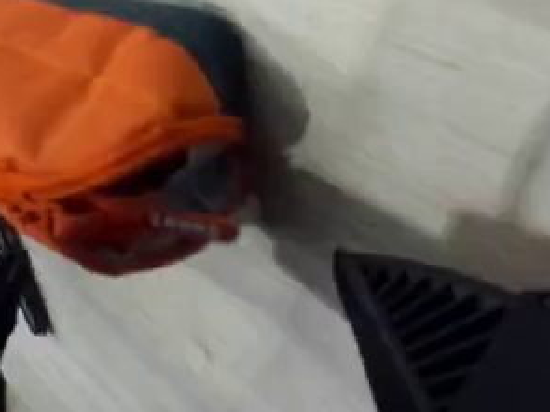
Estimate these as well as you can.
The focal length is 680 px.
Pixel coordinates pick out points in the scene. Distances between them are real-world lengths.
distance from point (133, 112) to point (174, 258) - 0.051m
farther one between point (144, 196) and point (364, 388) - point (364, 388)
point (422, 125) distance from viewpoint - 0.198m
distance from camera to point (483, 172) - 0.189m
distance between point (144, 196) and point (364, 388) - 0.101m
estimated 3D distance, point (483, 172) to point (289, 4) - 0.079m
